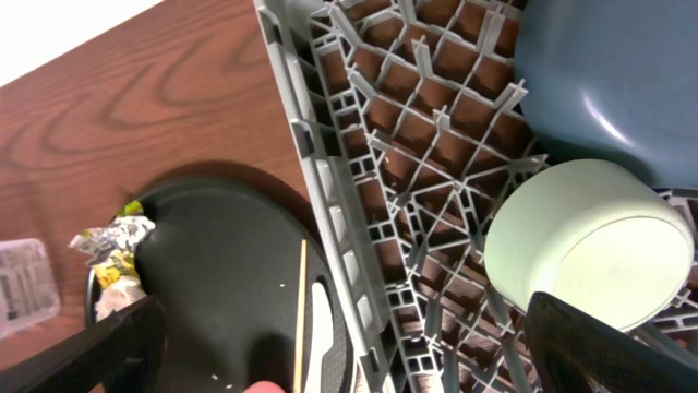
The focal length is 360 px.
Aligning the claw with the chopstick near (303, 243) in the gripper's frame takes 4.7cm to the left and 13.4cm down.
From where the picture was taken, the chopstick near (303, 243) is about 37.9cm away.
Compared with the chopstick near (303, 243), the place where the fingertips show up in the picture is lower.
